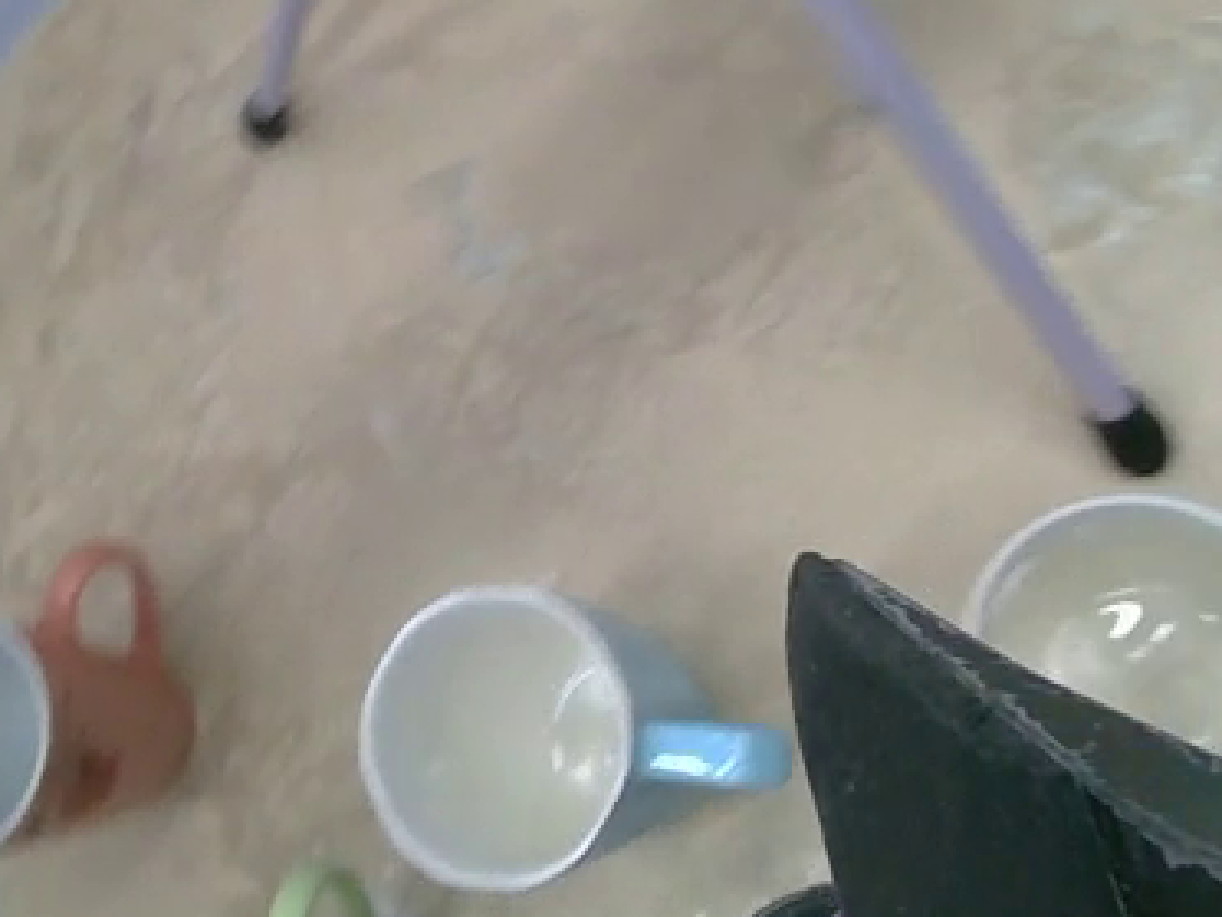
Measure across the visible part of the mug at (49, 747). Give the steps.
Actual span ≈ 7.4 cm
Opposite edges: (5, 621), (76, 823)
Span in the image = √((76 - 5)² + (823 - 621)²) = 214 px
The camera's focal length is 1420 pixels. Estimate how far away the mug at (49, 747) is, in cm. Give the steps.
Distance from the camera = focal length × actual span / span in the image = 1420 × 7.4 / 214 = 49.1 cm
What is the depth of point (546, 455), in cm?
52.9
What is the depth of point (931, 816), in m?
0.103
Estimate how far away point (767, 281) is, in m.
0.505
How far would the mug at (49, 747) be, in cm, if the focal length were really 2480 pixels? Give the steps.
Distance from the camera = focal length × actual span / span in the image = 2480 × 7.4 / 214 = 85.8 cm
